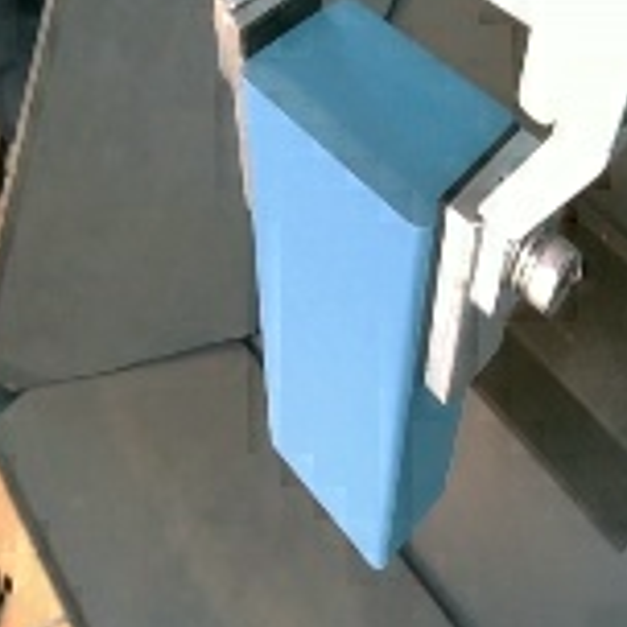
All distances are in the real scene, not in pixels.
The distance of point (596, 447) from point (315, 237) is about 0.298 meters.
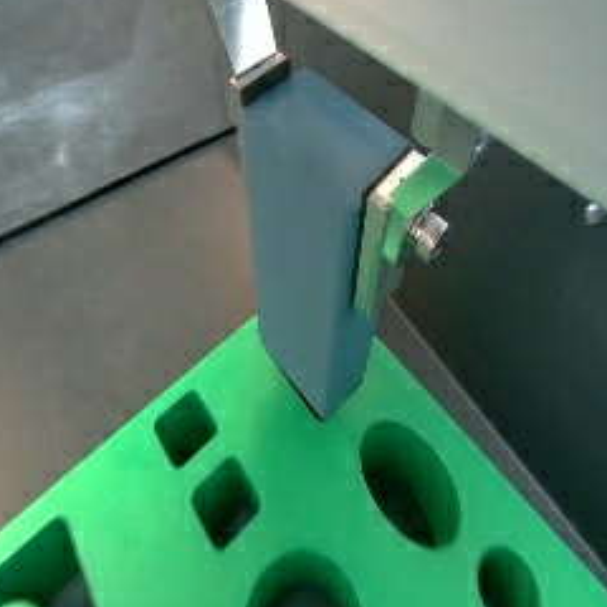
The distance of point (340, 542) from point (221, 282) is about 0.195 meters.
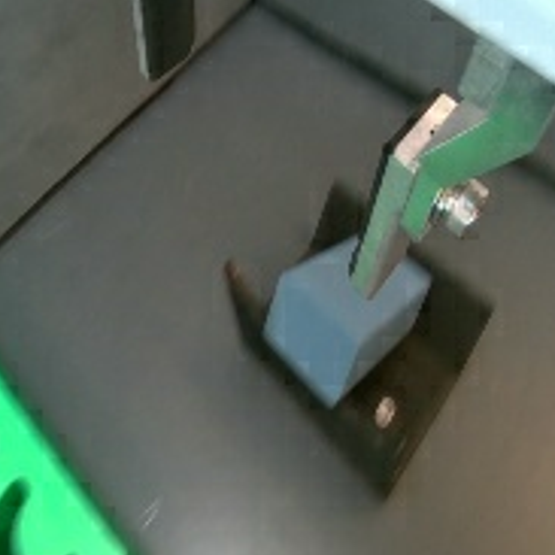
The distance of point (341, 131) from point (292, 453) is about 0.213 meters.
